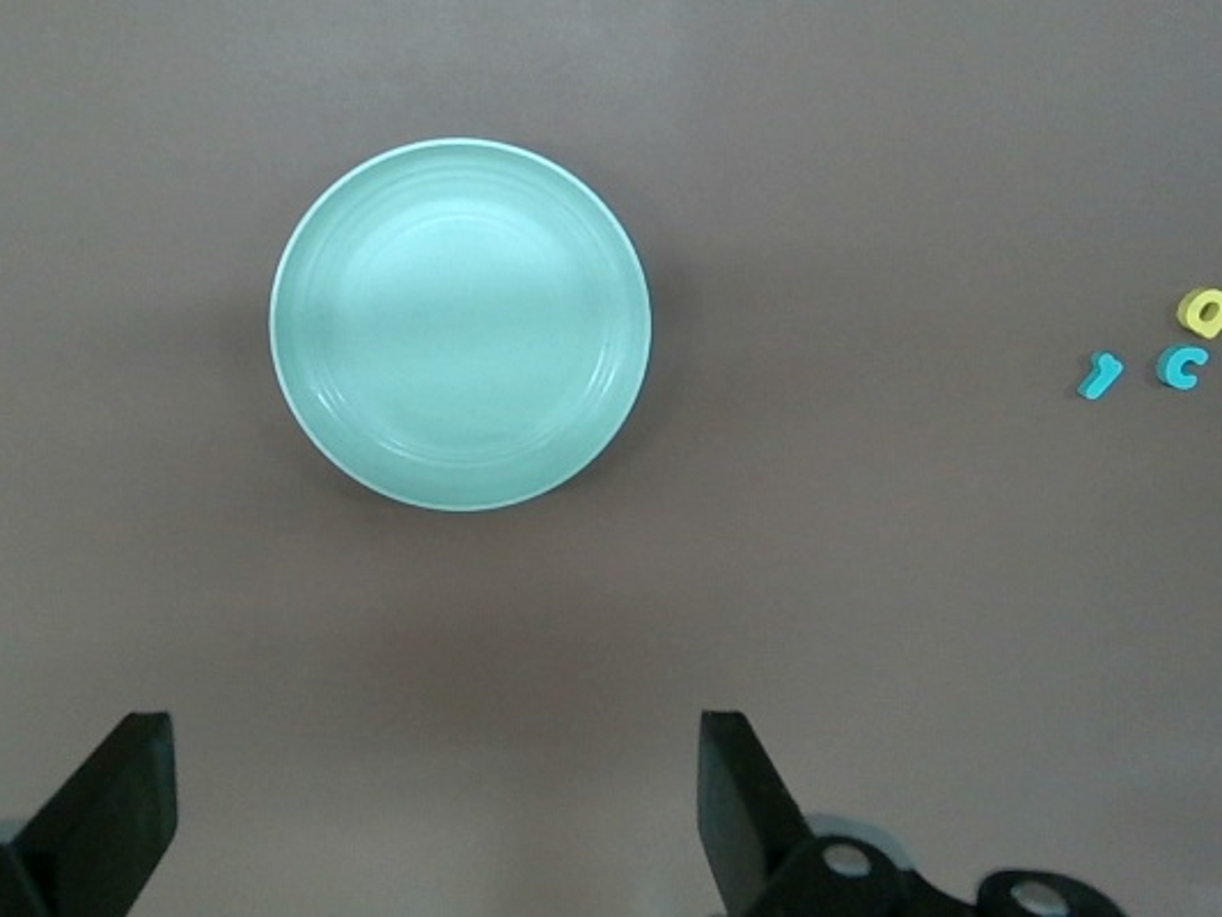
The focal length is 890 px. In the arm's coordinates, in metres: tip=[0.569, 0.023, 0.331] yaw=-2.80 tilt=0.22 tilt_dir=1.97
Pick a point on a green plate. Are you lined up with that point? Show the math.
Green plate: at (459, 306)
Where the gripper would land: (466, 323)
Gap right in the image ≈ -0.003 m
Gap up in the image ≈ 0.010 m
Image right, in the arm's axes = (cos(yaw), sin(yaw)) = (cos(-2.80), sin(-2.80)) = (-0.942, -0.335)
Image up, in the arm's axes = (-sin(yaw), cos(yaw)) = (0.335, -0.942)
Move = gap right × image right + gap up × image up = -0.003 × (-0.942, -0.335) + 0.010 × (0.335, -0.942) = (0.006, -0.008) m
Goal = tip + move = (0.569, 0.023) + (0.006, -0.008) = (0.575, 0.015) m
Distance to move = √(0.006² + (-0.008)²) = 0.010 m
Lined up (within 0.02 m)? 0.010 < 0.02, so yes
